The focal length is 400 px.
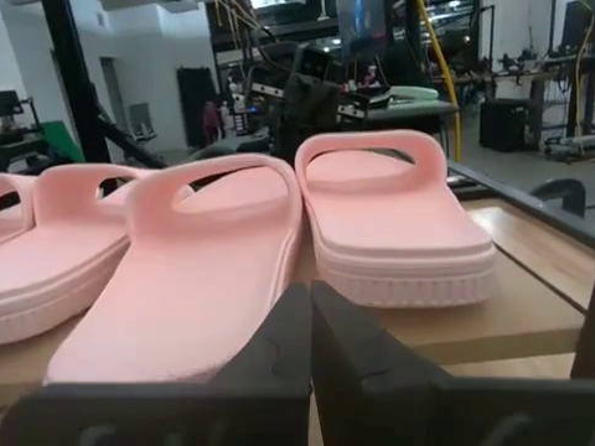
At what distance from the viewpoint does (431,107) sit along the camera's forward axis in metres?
1.01

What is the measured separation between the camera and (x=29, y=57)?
140.61 inches

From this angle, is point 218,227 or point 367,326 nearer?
point 367,326

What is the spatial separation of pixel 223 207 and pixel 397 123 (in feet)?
2.76

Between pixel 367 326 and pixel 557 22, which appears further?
pixel 557 22

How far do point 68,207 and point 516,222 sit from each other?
61.4cm

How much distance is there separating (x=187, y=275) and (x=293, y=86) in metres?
0.42

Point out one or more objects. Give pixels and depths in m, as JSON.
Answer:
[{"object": "shelf", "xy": [523, 316], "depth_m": 0.173}]

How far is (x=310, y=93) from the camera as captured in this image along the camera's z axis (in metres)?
0.55

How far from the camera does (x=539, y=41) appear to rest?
427.4cm

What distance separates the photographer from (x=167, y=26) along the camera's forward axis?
13.346 feet

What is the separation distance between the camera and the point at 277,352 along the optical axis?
6.7 centimetres

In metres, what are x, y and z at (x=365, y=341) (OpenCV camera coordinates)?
(0.012, 0.021, 0.073)

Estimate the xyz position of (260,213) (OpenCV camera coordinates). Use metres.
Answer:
(-0.023, -0.006, 0.250)

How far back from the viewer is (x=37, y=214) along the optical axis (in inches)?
11.36

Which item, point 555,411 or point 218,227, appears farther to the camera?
point 218,227

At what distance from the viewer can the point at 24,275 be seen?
20.6 cm

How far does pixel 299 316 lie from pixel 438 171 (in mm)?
199
